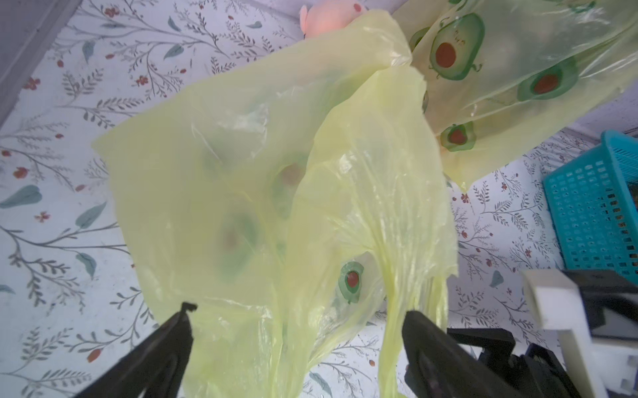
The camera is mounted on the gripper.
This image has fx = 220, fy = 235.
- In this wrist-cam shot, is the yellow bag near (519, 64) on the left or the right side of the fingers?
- Looks like right.
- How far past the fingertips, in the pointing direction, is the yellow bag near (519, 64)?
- 18.9 cm from the fingertips.
